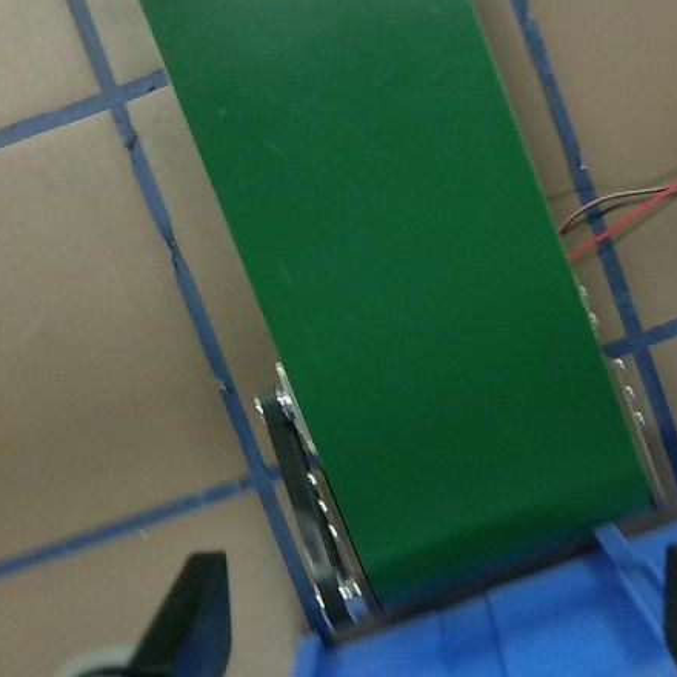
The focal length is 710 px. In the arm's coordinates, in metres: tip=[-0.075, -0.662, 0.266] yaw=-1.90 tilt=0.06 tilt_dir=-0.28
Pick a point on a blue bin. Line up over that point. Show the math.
Blue bin: at (586, 616)
Where the gripper would land: (416, 411)
Gap right in the picture ≈ 0.084 m
Gap up in the picture ≈ -0.107 m
Picture right, in the arm's axes = (cos(yaw), sin(yaw)) = (cos(-1.90), sin(-1.90)) = (-0.323, -0.946)
Picture up, in the arm's axes = (-sin(yaw), cos(yaw)) = (0.946, -0.323)
Move = gap right · picture right + gap up · picture up = 0.084 · (-0.323, -0.946) + (-0.107) · (0.946, -0.323) = (-0.128, -0.045) m
Goal = tip + move = (-0.075, -0.662) + (-0.128, -0.045) = (-0.203, -0.707) m
Length of the move = √((-0.128)² + (-0.045)²) = 0.136 m
Lined up before the move (within 0.02 m)? 0.136 ≥ 0.02, so no
